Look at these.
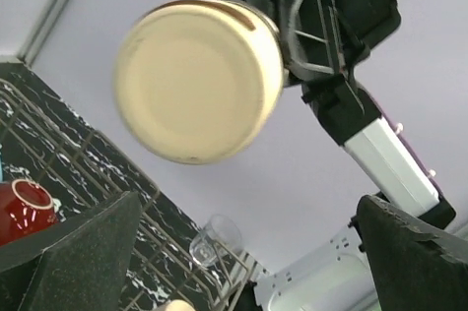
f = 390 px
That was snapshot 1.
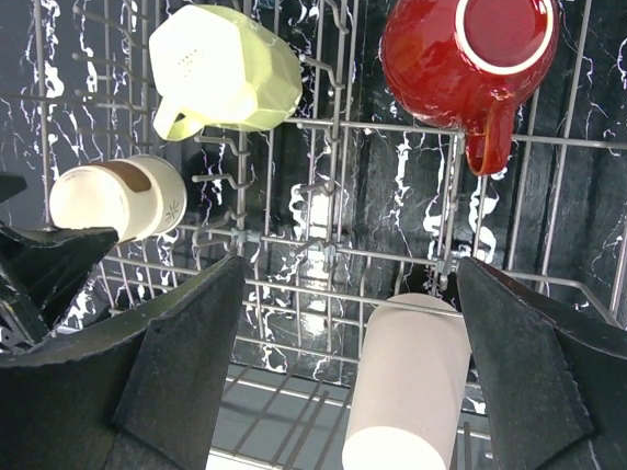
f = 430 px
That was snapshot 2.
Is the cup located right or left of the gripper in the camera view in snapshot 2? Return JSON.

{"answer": "right"}

